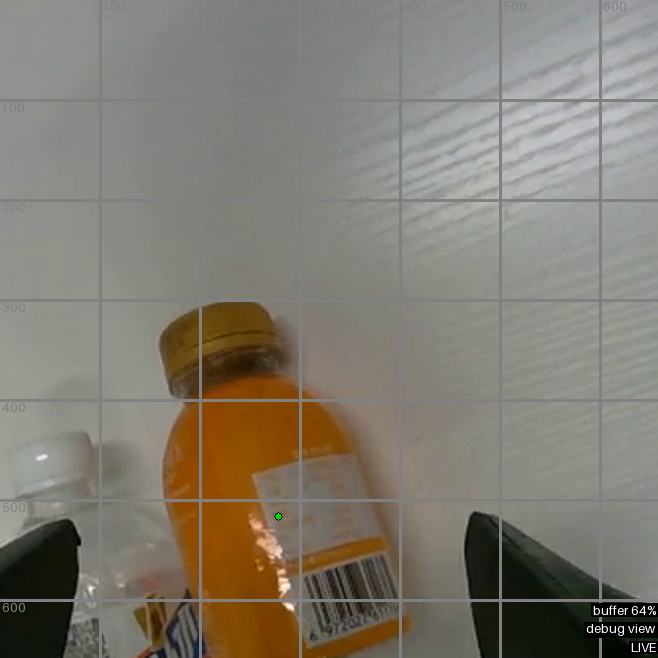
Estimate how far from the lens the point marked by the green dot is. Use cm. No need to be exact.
About 23 centimetres

